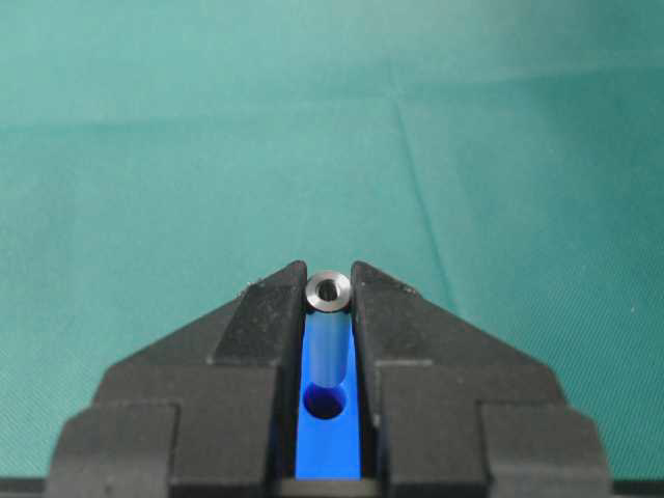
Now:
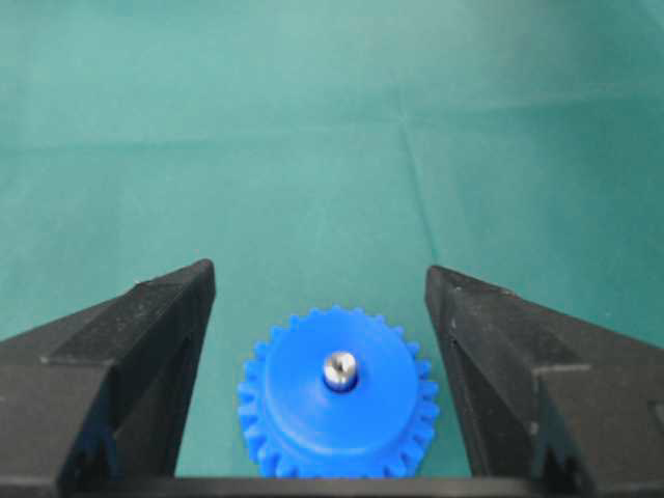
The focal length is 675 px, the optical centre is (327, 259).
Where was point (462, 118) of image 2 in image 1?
[460, 92]
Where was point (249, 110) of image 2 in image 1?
[228, 85]
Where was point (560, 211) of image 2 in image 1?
[569, 191]
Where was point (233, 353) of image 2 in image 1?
hidden
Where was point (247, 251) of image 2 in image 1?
[225, 239]
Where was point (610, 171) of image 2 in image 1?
[622, 148]
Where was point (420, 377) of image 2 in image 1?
hidden
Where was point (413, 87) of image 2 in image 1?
[406, 59]
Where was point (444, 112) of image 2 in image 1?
[441, 85]
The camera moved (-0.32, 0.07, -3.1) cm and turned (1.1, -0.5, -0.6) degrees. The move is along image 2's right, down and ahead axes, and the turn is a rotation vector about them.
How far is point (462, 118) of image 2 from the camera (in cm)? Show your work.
Same point in image 1: (460, 92)
Lens distortion: small
Without the rotation = (460, 92) rotated by (-1.1, 0.5, 0.6) degrees = (467, 107)
Disparity in y = 107 - 118 = -11 px
Pixels from centre = 107 - 259 = -152 px
Depth = (focal length * move down - pixels from centre * move ahead) / disparity = (675 * 0.07 - (-152) * (-3.1)) / (-11) = (47.25 - 471.2) / (-11) = -423.95 / (-11) = 38.5 cm
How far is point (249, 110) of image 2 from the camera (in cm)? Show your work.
Same point in image 1: (228, 85)
Lens distortion: small
Without the rotation = (228, 85) rotated by (-1.1, 0.5, 0.6) degrees = (236, 98)
Disparity in x = 236 - 249 = -13 px
Pixels from centre = 236 - 327 = -91 px
Depth = (focal length * move right - pixels from centre * move ahead) / disparity = (675 * (-0.32) - (-91) * (-3.1)) / (-13) = (-216 - 282.1) / (-13) = -498.1 / (-13) = 38.3 cm
